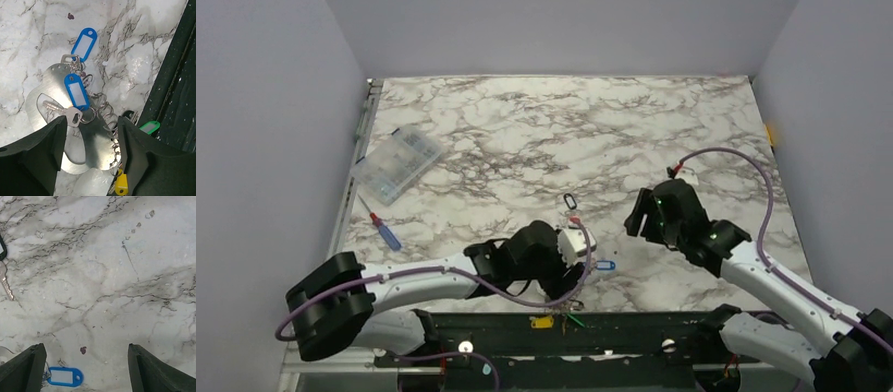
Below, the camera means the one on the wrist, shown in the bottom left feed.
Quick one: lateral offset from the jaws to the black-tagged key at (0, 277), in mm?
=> 110 mm to the left.
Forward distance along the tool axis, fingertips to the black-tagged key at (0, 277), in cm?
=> 13.9 cm or so.
